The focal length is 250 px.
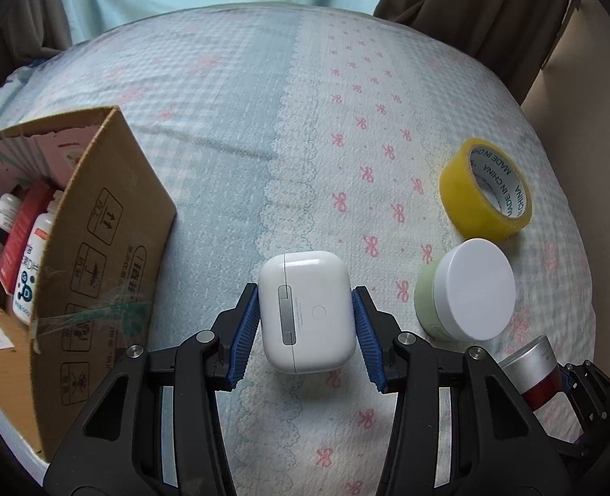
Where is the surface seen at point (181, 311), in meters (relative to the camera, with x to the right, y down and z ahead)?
(-0.080, 0.042, 0.142)

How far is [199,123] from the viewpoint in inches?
7.39

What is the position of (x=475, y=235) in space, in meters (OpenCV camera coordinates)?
(0.143, -0.008, 0.169)

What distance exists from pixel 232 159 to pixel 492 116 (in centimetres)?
37.2

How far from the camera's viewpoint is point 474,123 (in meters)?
0.234

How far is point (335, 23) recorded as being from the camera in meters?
0.294

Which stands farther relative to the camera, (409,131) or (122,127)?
(409,131)

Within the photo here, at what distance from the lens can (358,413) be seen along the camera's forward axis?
0.128m

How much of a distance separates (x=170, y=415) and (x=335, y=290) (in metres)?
0.137

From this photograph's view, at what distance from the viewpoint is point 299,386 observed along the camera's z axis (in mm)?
133

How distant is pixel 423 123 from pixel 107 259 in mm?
293

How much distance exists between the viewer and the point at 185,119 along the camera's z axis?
0.188m

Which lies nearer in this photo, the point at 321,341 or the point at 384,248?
the point at 321,341

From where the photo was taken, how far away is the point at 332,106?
209mm

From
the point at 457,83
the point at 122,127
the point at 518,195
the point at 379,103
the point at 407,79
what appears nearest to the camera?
the point at 122,127

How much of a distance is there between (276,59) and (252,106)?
0.341 ft

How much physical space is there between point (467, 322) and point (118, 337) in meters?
0.194

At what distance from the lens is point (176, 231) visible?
0.157 metres

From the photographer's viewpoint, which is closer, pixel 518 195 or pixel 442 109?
pixel 518 195

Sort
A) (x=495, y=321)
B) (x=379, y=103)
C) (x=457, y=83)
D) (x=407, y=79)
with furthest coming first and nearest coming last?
(x=457, y=83), (x=407, y=79), (x=379, y=103), (x=495, y=321)

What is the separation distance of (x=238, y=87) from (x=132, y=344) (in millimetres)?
247

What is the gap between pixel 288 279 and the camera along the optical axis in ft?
0.346

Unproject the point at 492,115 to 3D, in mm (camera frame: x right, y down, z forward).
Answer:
(289, -196, 252)
